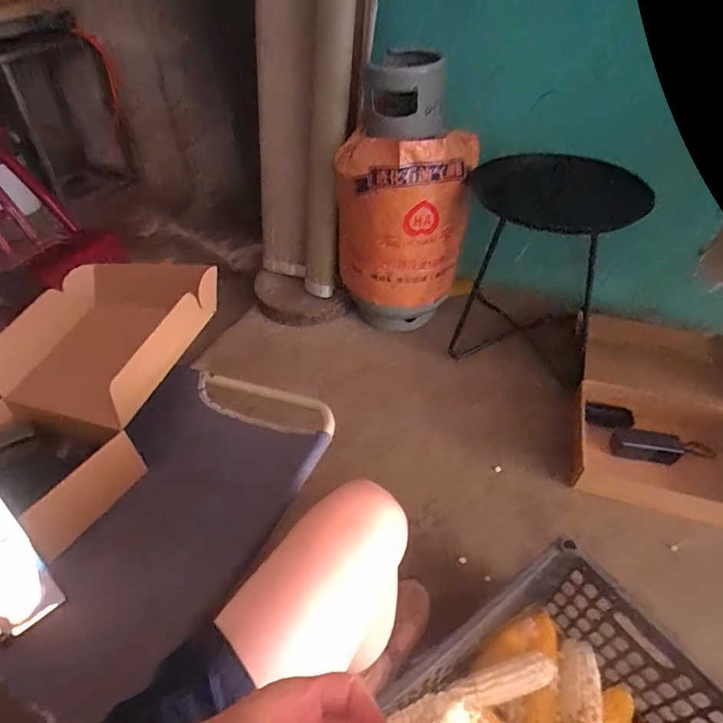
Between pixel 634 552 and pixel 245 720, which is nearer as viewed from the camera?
pixel 245 720

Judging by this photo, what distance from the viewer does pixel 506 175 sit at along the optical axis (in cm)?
120.1

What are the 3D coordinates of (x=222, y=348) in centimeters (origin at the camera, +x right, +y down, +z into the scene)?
(-38.7, -3.7, 130.2)

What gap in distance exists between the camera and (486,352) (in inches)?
50.44

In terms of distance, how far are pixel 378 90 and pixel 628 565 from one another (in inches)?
42.34

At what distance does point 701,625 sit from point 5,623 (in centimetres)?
107.6

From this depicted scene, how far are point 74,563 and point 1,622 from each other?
0.103 metres

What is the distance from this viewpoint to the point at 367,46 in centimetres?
120.4

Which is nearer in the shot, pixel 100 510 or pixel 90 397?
pixel 100 510

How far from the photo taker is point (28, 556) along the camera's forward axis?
57.1 cm

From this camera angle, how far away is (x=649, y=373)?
1.364 m

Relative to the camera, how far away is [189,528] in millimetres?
664

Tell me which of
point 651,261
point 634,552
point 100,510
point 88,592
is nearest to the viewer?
point 88,592

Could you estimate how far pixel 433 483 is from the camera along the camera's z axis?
1030 millimetres

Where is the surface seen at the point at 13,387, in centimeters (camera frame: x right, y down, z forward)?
(-79.4, 5.9, 106.9)

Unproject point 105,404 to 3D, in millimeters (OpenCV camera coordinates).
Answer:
(-596, 99, 1090)

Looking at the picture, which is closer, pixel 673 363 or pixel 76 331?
pixel 76 331

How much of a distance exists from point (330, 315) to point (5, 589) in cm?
98.6

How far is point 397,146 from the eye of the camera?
104.4 centimetres

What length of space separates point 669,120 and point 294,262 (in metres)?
1.084

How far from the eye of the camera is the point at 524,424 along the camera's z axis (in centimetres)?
111.6

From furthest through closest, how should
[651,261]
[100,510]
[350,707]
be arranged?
[651,261]
[100,510]
[350,707]

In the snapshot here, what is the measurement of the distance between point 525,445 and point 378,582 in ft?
2.309
